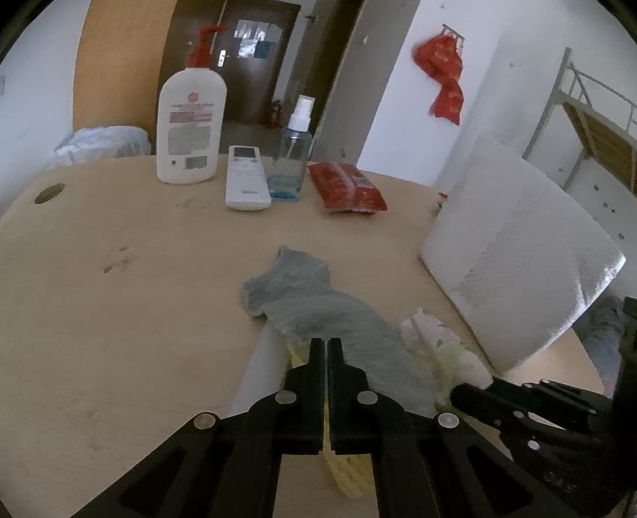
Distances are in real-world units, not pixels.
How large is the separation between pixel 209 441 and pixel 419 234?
350mm

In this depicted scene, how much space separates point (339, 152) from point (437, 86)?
2.862 feet

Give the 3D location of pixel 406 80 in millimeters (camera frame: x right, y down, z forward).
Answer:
(520, -1095, 1246)

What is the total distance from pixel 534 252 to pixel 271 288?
21.6 centimetres

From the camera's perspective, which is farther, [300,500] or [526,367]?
[526,367]

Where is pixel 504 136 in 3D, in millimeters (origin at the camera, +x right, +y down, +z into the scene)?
(1603, -1115, 1661)

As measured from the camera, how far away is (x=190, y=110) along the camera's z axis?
0.230m

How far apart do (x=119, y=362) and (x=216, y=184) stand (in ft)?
0.804

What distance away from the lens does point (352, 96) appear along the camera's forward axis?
5.315ft

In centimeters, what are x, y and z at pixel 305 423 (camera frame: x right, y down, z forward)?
(-0.4, 4.8, 6.6)

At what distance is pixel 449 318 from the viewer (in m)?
0.230

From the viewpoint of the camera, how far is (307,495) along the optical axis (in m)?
0.094

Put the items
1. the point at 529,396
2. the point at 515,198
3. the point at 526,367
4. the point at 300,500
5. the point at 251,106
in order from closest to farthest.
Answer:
the point at 300,500, the point at 529,396, the point at 515,198, the point at 526,367, the point at 251,106

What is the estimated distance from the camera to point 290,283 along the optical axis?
195 millimetres

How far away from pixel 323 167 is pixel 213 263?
22.9 centimetres

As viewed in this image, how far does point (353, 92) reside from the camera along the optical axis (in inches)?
63.34

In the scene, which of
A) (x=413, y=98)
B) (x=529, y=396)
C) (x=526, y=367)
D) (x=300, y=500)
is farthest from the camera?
(x=413, y=98)

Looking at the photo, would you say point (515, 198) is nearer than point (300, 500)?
No

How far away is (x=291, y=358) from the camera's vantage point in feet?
0.480

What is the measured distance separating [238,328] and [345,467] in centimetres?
11.1

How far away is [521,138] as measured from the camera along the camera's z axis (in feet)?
5.562

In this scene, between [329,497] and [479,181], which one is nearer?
[329,497]

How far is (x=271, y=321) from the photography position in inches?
6.58
